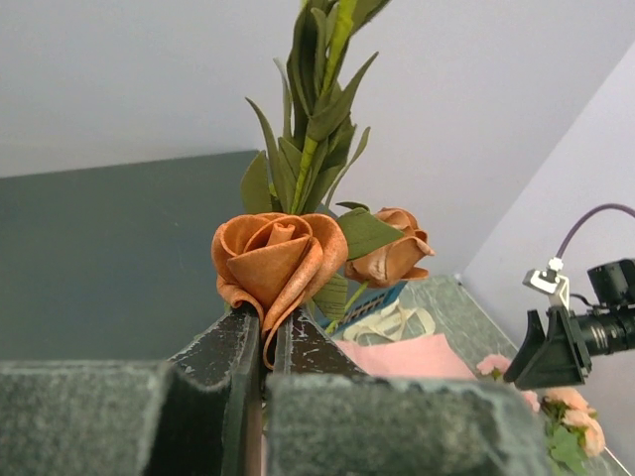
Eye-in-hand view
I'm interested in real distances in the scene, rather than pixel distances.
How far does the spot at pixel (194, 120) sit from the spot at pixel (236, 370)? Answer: approx. 0.523 metres
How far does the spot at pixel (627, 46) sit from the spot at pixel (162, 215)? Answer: approx. 0.912 metres
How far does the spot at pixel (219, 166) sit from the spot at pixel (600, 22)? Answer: approx. 0.709 metres
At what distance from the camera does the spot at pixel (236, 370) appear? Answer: approx. 0.073 metres
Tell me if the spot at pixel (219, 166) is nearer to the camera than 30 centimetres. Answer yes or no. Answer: no
